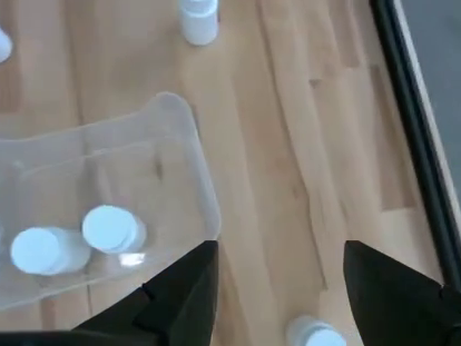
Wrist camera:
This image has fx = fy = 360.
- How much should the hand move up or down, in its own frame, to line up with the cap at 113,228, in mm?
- Go 69mm down.
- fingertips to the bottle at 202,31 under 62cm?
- yes
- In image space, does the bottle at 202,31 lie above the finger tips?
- Yes.
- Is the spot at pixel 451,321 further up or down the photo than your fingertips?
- In the photo, the spot at pixel 451,321 appears further down.
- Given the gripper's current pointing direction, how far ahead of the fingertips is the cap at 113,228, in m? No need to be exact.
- Something like 0.17m.
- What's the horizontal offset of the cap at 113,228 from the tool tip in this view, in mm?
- 126mm to the left, roughly.
